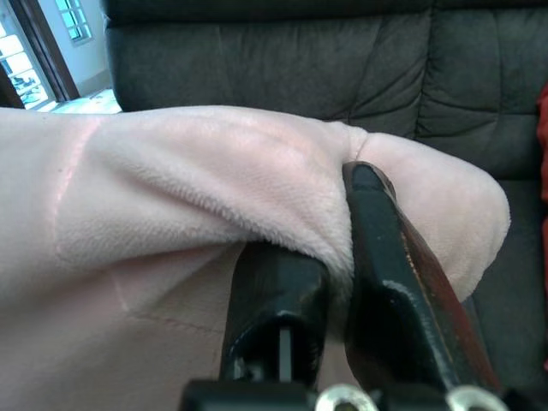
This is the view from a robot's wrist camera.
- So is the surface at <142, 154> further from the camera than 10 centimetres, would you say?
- no
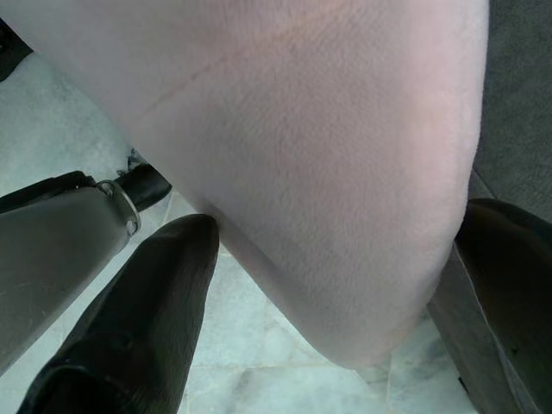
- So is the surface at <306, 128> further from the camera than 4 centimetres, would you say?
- yes
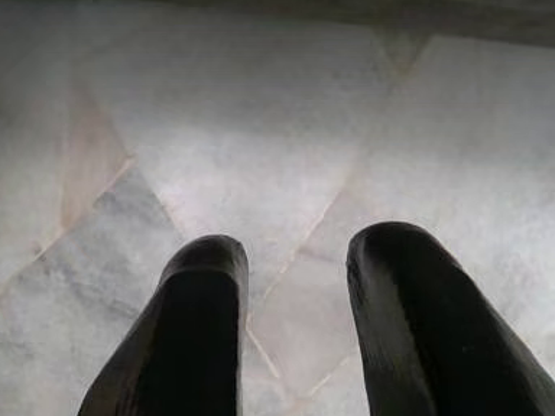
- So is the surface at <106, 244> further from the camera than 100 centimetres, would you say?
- no
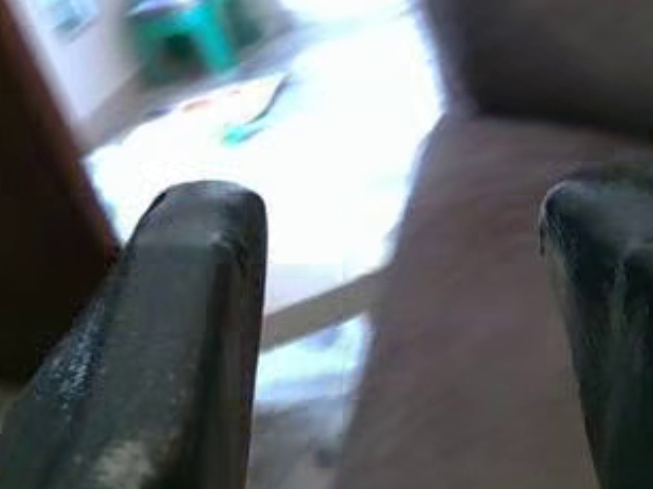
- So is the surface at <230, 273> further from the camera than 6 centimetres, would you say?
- yes
